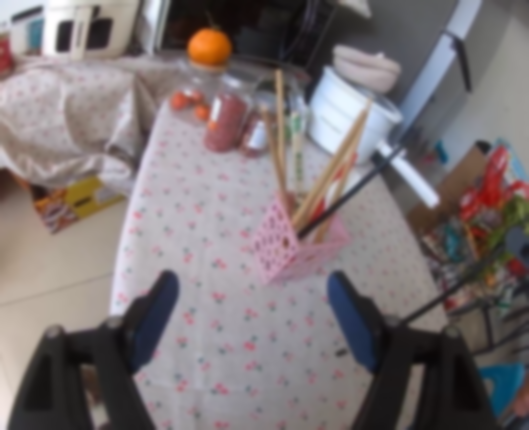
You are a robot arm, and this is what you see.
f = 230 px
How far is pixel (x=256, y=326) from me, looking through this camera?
24.9 cm

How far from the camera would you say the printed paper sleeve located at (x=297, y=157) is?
24.1 cm

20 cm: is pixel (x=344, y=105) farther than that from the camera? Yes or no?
Yes

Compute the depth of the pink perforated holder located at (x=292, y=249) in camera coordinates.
22.6 cm

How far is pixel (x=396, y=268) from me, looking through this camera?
39.9 cm

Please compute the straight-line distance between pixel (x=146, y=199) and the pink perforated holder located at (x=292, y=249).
21.0 cm

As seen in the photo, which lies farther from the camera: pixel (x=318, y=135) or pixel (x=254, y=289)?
Pixel (x=318, y=135)

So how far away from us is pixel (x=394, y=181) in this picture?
111.8 cm

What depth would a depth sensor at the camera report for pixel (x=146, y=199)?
29.3 cm

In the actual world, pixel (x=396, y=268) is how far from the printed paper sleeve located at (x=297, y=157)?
32.2 cm

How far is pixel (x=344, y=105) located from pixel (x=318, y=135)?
10.3 cm

